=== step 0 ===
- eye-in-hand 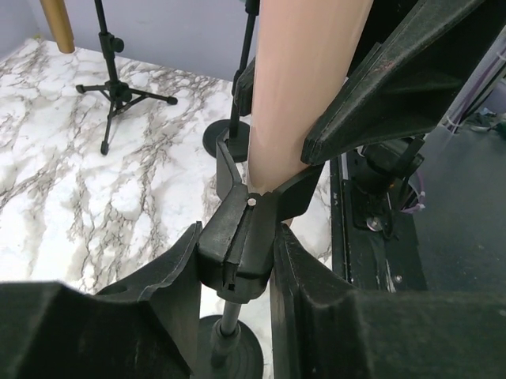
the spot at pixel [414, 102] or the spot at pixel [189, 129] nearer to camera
The spot at pixel [414, 102].
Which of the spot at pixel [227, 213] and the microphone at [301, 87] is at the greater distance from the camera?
The spot at pixel [227, 213].
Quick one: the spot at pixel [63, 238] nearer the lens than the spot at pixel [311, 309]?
No.
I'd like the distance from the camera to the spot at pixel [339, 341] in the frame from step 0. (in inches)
1.9 in.
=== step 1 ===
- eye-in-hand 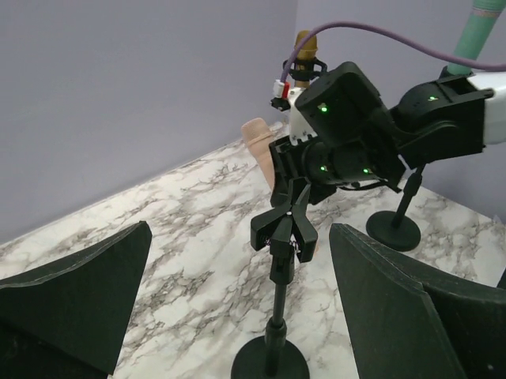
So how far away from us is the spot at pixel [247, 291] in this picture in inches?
21.2 in.
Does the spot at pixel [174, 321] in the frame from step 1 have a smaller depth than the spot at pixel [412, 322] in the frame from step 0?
No.
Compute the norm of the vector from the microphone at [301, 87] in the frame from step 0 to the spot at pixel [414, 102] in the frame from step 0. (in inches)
2.8 in.
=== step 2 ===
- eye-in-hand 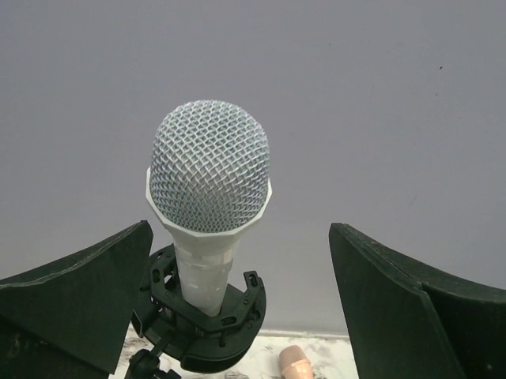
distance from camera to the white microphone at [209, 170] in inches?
3.7 in.
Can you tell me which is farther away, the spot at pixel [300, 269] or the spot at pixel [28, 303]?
The spot at pixel [300, 269].
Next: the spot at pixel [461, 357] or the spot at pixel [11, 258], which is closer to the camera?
The spot at pixel [461, 357].
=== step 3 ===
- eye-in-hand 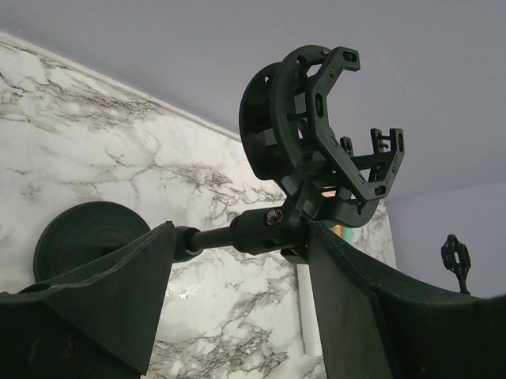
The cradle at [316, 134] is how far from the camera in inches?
5.6 in.
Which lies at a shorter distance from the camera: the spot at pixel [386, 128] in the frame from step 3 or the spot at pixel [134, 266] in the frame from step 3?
The spot at pixel [134, 266] in the frame from step 3.
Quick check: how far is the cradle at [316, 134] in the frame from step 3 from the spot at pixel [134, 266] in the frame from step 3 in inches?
3.7 in.
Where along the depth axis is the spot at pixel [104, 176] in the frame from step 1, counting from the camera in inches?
27.6 in.
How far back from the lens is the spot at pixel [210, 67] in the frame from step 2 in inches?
11.6 in.
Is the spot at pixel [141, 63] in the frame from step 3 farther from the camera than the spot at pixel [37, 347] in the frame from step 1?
Yes.
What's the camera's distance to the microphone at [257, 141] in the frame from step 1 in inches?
18.0 in.
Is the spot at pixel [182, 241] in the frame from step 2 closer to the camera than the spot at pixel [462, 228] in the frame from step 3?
Yes.
